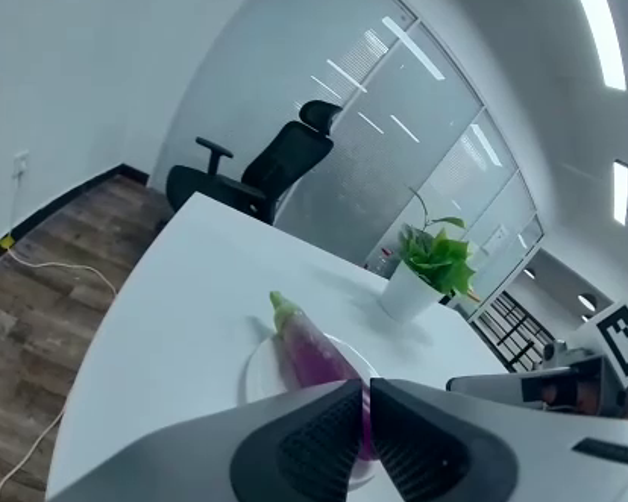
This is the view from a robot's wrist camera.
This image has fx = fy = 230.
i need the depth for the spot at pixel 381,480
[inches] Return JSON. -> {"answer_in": 5.2}
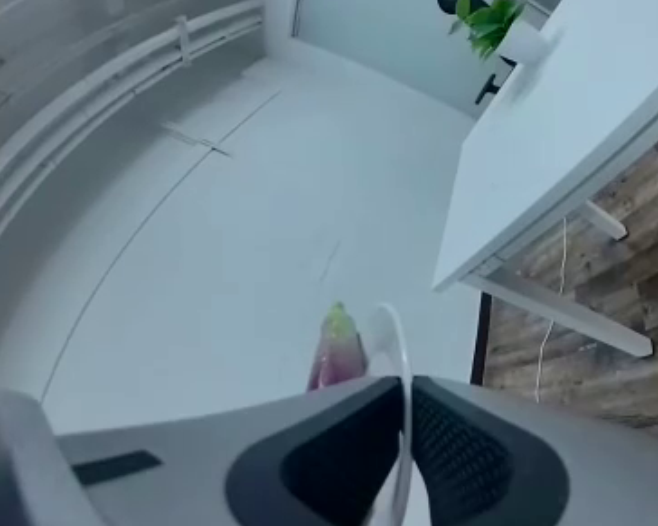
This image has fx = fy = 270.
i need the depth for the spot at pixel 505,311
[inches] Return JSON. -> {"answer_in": 54.4}
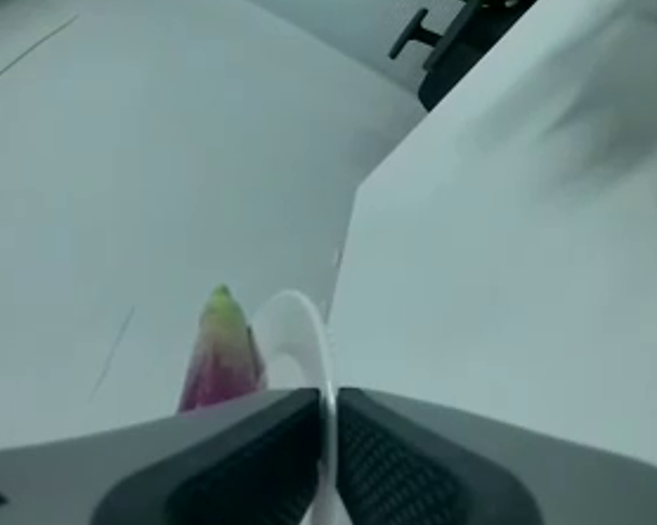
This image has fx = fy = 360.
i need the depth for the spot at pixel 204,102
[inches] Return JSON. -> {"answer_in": 59.1}
